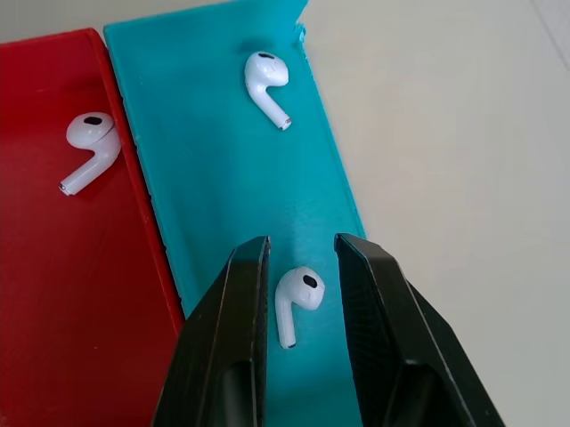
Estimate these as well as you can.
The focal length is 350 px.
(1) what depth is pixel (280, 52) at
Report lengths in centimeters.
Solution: 17.8 cm
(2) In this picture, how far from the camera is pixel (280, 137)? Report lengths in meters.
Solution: 0.171 m
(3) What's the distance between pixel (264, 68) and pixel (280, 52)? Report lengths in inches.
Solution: 0.9 in
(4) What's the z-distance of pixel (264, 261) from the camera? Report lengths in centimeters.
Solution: 8.4 cm
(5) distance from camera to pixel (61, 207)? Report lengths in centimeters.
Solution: 14.9 cm
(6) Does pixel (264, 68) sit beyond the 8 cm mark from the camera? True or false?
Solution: true
